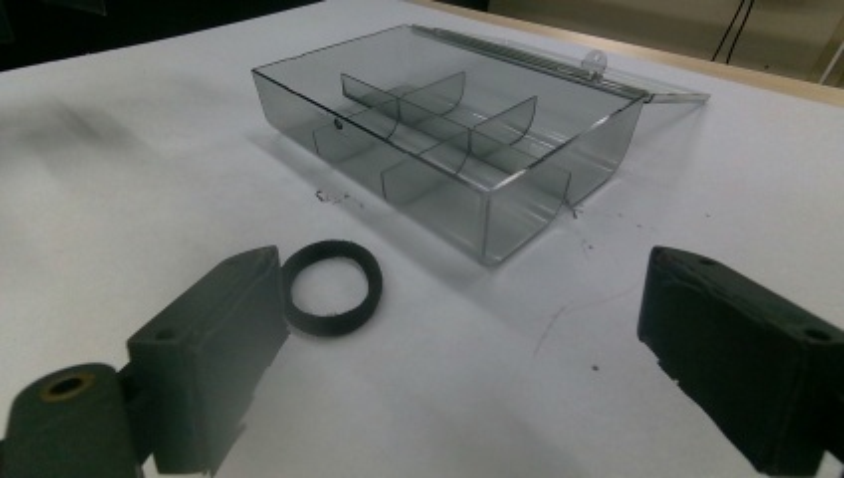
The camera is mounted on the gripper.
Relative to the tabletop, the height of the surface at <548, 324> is 0.0 centimeters.
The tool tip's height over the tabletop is 5.4 centimeters.
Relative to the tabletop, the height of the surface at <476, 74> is 2.5 centimeters.
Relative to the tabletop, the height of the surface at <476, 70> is 2.7 centimeters.
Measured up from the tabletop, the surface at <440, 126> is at 1.9 centimeters.
